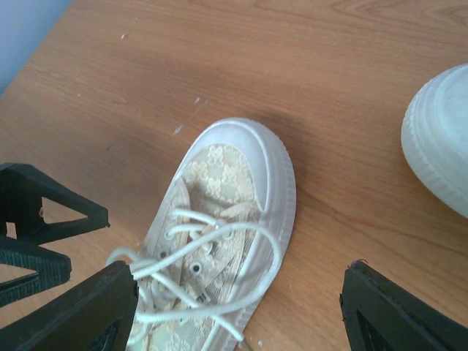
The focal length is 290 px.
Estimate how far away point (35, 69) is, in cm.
49.7
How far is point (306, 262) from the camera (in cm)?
20.8
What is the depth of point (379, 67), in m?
0.239
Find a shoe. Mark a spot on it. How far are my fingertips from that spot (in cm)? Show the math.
Where the fingertips would meet: pixel (237, 276), depth ≈ 9.5 cm
Shoe: pixel (203, 270), depth ≈ 18.7 cm
Forward = object depth − fingertip depth = 18.7 − 9.5 = 9.2 cm
Right of the fingertips ≈ -2.1 cm
Down from the fingertips ≈ 2.8 cm
Total distance = √(forward² + right² + down²) = √(9.2² + (-2.1)² + 2.8²) = 9.8 cm
